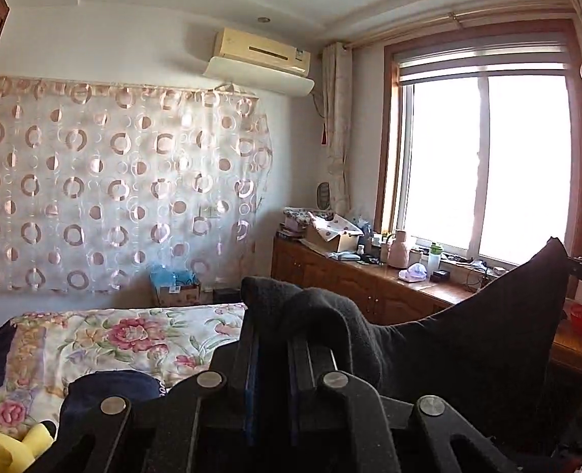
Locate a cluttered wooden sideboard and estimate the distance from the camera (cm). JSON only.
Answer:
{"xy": [357, 278], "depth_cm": 182.2}

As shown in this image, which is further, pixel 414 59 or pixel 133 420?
pixel 414 59

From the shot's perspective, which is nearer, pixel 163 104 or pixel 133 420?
pixel 133 420

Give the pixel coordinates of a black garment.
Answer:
(484, 334)

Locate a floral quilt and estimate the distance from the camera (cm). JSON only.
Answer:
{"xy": [119, 344], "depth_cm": 106.9}

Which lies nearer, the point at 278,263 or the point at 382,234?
the point at 382,234

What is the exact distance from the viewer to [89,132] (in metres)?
1.579

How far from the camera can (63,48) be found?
1342mm

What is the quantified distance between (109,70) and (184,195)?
40.24 inches

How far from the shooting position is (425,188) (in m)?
1.976

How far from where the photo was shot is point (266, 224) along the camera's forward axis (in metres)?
2.444

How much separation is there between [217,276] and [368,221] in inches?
46.87

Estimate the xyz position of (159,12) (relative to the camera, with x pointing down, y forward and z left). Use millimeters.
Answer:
(-1597, 1647, 902)

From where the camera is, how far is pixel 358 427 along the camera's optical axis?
0.057 meters

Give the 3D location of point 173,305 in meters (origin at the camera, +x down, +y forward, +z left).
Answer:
(0.440, 1.863, 0.747)

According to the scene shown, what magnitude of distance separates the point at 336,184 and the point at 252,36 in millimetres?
1303

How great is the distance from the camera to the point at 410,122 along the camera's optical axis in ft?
6.656

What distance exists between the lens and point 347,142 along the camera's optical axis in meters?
2.353

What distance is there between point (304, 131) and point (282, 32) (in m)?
0.877

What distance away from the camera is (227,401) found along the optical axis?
70mm
